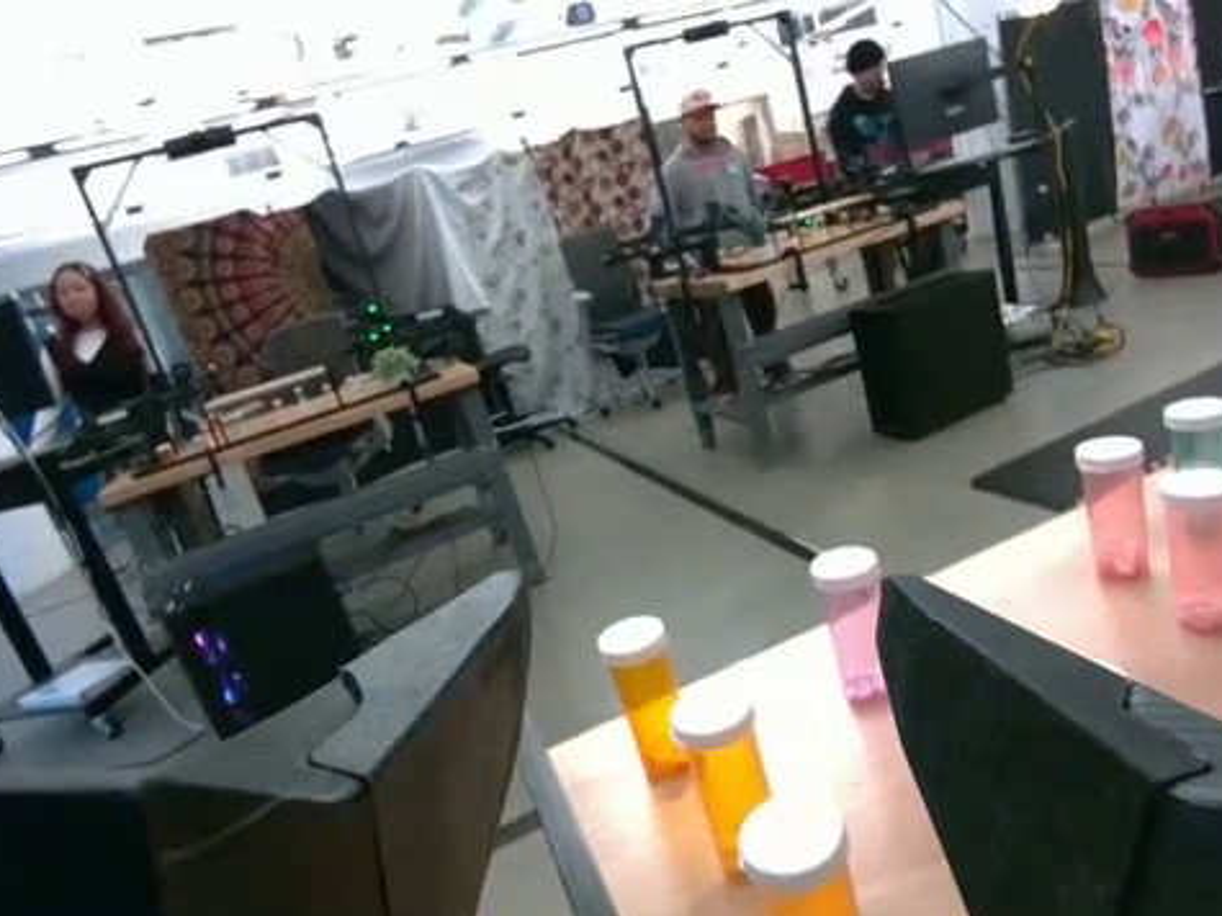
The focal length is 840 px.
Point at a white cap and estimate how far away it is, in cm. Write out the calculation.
Location: (791, 834)
Edges: (739, 845), (845, 845)
Apparent size = 845 - 739 = 106 px
Real size ≈ 2.5 cm
Depth = focal length · real size / apparent size = 840 · 2.5 / 106 = 19.8 cm
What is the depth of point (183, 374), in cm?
291.5
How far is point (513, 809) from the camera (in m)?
1.89
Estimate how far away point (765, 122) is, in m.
4.64
